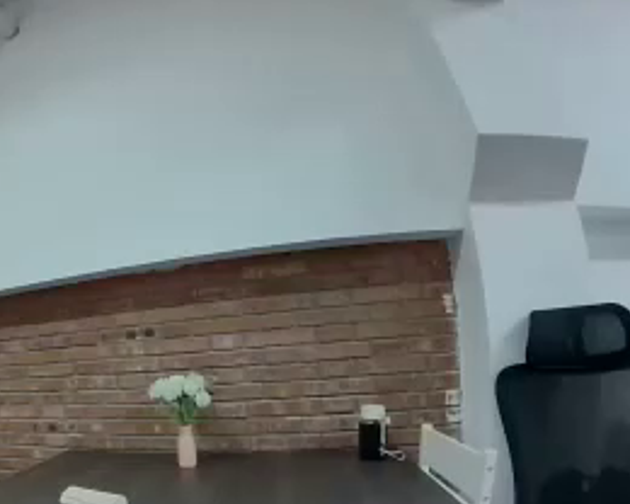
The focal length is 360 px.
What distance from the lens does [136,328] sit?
1.196 meters

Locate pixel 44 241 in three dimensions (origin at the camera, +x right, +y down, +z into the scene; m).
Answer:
(-0.951, -0.094, 1.112)

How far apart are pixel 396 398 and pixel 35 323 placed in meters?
1.401

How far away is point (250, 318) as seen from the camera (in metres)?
1.247

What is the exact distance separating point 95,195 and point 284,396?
974 millimetres

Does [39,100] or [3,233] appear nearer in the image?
[3,233]

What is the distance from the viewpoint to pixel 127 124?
4.100ft

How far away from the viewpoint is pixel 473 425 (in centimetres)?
114.6

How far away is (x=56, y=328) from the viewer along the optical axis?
1160 mm

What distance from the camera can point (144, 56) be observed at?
52.68 inches

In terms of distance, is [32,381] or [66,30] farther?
[66,30]

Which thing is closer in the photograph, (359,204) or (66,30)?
(359,204)

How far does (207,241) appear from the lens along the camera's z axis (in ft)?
3.809

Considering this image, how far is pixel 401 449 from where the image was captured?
118.7cm

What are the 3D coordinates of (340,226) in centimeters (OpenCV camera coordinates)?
(7.7, -7.7, 121.0)

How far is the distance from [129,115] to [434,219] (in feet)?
3.577

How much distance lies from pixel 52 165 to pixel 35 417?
1046mm

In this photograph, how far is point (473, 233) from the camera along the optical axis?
1.208 meters

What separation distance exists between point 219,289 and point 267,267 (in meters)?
0.183

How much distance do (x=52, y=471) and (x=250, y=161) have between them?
3.939 ft

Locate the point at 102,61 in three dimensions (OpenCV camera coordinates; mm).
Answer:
(-767, -837, 1329)
